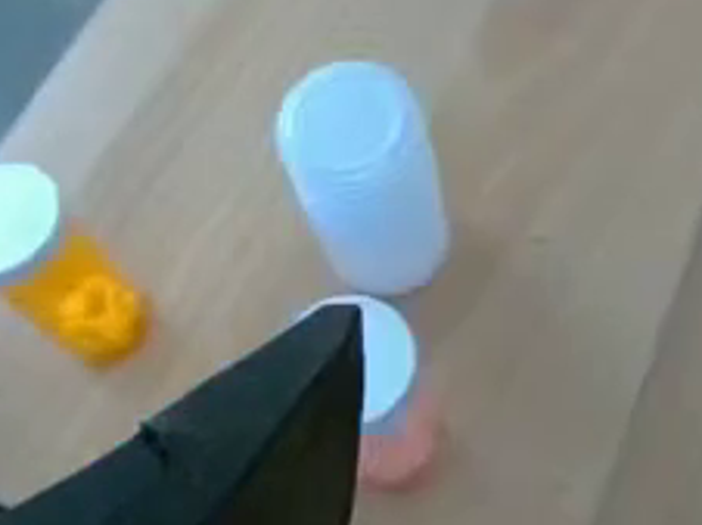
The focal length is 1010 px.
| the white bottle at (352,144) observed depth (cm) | 21 |
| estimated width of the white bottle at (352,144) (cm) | 3 |
